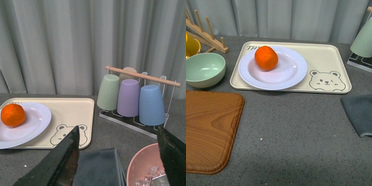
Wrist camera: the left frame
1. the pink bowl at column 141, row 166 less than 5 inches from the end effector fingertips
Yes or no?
no
